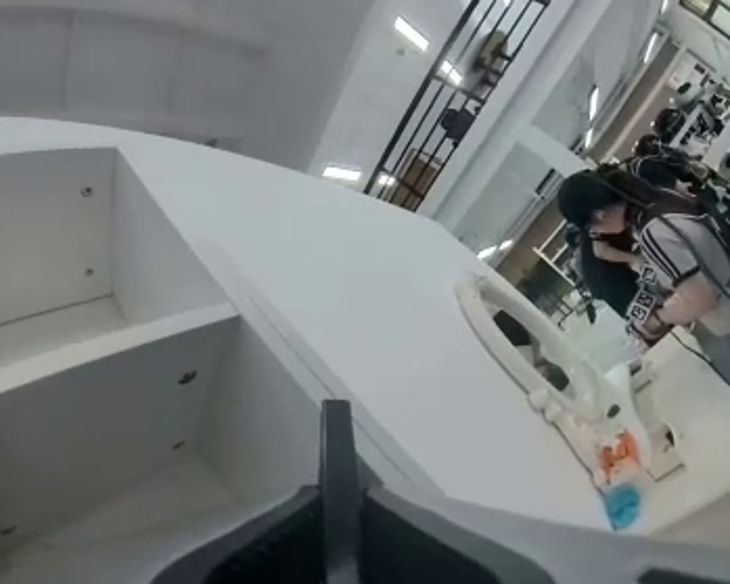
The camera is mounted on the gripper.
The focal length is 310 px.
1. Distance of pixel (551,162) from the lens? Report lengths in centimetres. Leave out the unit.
302.8
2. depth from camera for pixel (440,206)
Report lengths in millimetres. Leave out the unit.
3731
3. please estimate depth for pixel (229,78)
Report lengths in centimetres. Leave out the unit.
329.7
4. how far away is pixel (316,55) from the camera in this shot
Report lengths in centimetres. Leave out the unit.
364.1
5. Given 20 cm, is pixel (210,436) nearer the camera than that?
no
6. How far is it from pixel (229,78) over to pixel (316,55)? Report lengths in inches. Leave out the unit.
44.9
